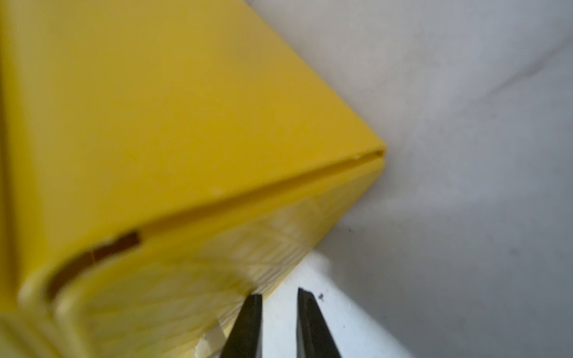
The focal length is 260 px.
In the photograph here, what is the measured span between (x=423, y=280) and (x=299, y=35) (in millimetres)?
77

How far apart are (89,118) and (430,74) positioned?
6.9 centimetres

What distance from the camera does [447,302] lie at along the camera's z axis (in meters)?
0.073

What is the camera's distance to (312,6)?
0.076 metres

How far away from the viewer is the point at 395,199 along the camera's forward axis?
0.077 m

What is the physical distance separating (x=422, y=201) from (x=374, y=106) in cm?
2.7

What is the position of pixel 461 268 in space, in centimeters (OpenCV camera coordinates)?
(4.3, 2.0, 6.8)

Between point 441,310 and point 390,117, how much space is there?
50 mm

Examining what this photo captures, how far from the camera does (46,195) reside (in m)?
0.035

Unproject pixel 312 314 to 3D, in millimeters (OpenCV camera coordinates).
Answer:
(8, 38, 84)

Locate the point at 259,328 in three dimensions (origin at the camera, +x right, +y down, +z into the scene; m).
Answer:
(-0.008, 0.040, 0.081)

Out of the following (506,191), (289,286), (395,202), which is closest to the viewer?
(506,191)

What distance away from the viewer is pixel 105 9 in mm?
53

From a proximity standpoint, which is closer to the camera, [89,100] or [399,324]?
[89,100]

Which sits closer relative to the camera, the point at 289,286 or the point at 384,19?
the point at 384,19

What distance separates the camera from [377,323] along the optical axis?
0.304 ft

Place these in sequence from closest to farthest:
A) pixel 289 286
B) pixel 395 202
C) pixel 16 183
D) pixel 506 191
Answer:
1. pixel 16 183
2. pixel 506 191
3. pixel 395 202
4. pixel 289 286

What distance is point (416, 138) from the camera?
67 millimetres

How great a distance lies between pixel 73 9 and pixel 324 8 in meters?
0.061

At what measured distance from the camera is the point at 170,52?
5.4 centimetres

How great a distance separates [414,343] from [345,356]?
0.034 meters

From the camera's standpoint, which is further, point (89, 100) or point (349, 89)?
point (349, 89)

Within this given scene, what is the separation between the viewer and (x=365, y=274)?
3.63 inches
